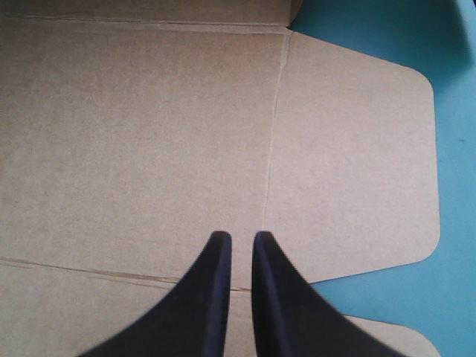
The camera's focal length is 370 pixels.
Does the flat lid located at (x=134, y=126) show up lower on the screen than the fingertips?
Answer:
no
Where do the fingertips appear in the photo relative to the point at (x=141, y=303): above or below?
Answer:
above
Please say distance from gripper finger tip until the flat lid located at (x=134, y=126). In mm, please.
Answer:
154 mm
